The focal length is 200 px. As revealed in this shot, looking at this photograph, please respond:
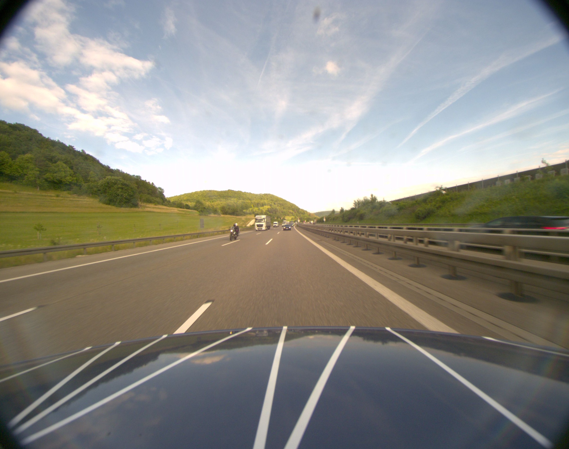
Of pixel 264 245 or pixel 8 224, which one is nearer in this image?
pixel 264 245

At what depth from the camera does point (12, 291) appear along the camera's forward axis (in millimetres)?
5711

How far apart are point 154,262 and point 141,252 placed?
520 centimetres

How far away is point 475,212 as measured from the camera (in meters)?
29.2

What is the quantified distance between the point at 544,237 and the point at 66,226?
3009 inches

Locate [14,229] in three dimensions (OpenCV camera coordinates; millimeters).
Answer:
(-54933, 529, 40505)

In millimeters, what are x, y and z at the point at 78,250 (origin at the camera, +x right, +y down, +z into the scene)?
(-12402, 1393, 11991)

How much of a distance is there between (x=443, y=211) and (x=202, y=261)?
42.0 metres

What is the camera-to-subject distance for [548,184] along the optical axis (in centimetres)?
2385

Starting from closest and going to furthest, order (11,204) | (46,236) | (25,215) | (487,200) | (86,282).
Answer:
(86,282), (487,200), (46,236), (25,215), (11,204)

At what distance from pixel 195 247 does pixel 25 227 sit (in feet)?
188

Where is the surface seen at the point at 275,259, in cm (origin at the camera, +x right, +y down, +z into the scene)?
(-48, 154, 935)

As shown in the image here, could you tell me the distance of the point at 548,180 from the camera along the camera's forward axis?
970 inches

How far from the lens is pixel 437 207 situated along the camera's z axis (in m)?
38.0

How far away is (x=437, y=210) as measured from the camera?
3693 cm

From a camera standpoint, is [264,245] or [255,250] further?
[264,245]

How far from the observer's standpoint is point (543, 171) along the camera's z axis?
27.5 meters

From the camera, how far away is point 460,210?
3222 centimetres

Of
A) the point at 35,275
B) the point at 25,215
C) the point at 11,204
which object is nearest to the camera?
the point at 35,275

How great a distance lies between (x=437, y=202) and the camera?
3750 centimetres

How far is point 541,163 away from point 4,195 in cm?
14317

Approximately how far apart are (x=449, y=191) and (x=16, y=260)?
176 feet

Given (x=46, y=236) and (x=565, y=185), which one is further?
(x=46, y=236)
